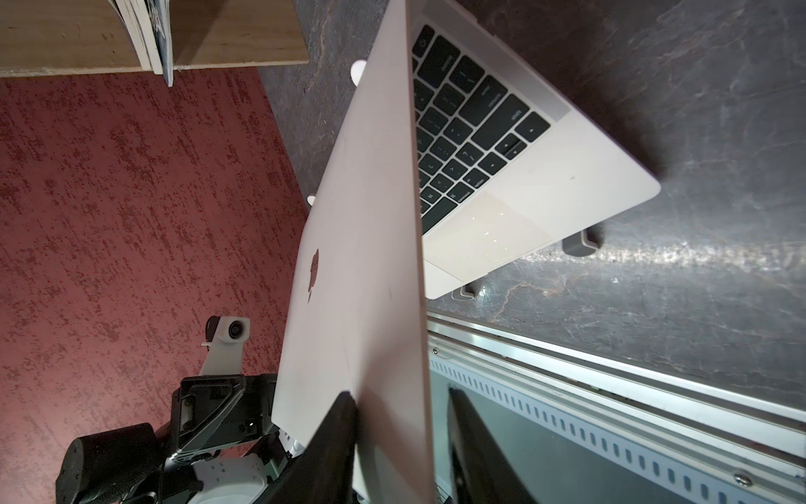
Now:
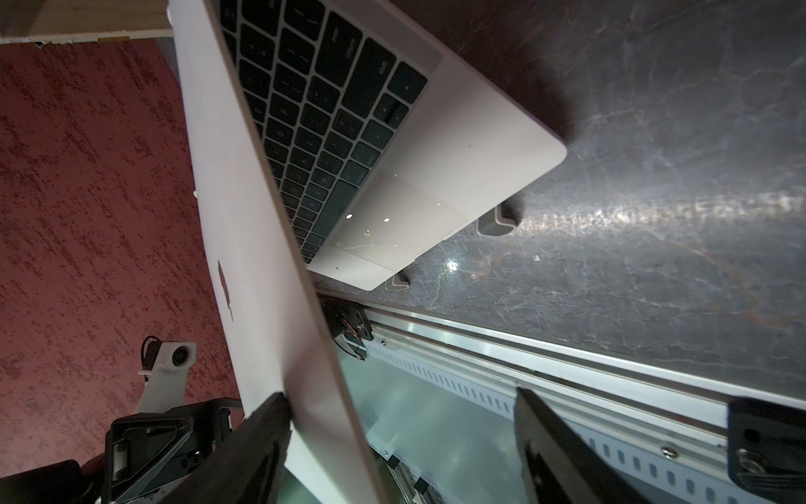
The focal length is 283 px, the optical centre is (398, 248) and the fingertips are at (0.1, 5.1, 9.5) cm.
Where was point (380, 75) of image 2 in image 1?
[511, 120]
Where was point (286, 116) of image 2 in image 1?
[419, 144]
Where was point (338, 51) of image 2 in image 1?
[483, 101]
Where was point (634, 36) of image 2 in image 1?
[731, 102]
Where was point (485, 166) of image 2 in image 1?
[582, 195]
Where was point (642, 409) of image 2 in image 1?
[714, 435]
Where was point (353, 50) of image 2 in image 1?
[496, 101]
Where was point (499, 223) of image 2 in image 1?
[585, 245]
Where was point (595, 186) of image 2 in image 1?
[683, 220]
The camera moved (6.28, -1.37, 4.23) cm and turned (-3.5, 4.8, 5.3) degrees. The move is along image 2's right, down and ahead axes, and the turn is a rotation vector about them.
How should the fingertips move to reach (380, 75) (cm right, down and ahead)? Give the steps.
Same point in image 1: (511, 120)
Lens distortion: small
Without the rotation = (511, 120) rotated by (3.5, -4.8, -5.3) degrees = (474, 94)
Disparity in x = 474 - 380 = 94 px
Pixels from centre = 474 - 398 = 76 px
Depth = (focal length * move right - pixels from centre * move ahead) / disparity = (283 * 6.28 - 76 * 4.23) / 94 = (1777.24 - 321.48) / 94 = 1455.76 / 94 = 15.5 cm
Right of the camera: about -1.0 cm
Down from the camera: about -8.8 cm
From the fingertips = (right, down, depth) - fingertips = (-1.0, -8.8, 15.5) - (0.1, 5.1, 9.5) = (-1.1, -13.9, 6.0) cm
Would closing now pinch that exact spot? no
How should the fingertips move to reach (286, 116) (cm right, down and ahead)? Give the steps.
Same point in image 1: (419, 144)
Lens distortion: small
Without the rotation = (419, 144) rotated by (3.5, -4.8, -5.3) degrees = (385, 124)
Disparity in x = 385 - 286 = 99 px
Pixels from centre = 385 - 398 = -13 px
Depth = (focal length * move right - pixels from centre * move ahead) / disparity = (283 * 6.28 - (-13) * 4.23) / 99 = (1777.24 - (-54.99)) / 99 = 1832.23 / 99 = 18.5 cm
Right of the camera: about -7.4 cm
Down from the camera: about -8.1 cm
From the fingertips = (right, down, depth) - fingertips = (-7.4, -8.1, 18.5) - (0.1, 5.1, 9.5) = (-7.5, -13.2, 9.0) cm
Would closing now pinch that exact spot? no
